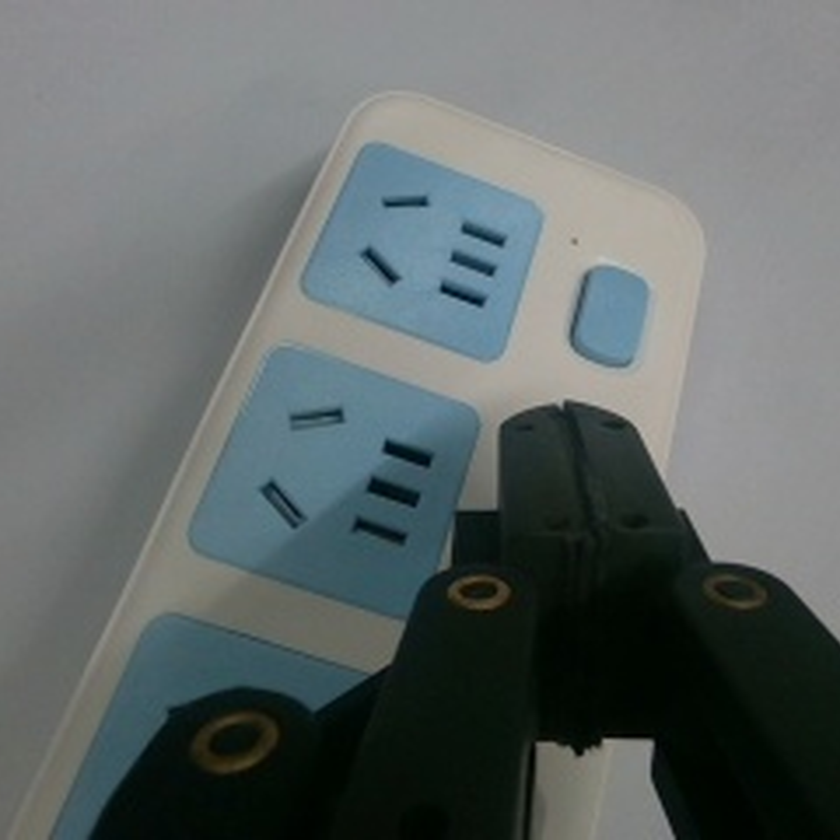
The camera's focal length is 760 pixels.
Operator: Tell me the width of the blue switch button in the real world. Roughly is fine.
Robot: 0.01 meters
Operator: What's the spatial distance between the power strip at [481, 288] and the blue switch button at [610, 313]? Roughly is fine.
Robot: 0.02 meters
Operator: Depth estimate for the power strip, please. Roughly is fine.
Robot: 0.13 meters
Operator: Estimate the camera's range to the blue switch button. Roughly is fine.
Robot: 0.13 meters
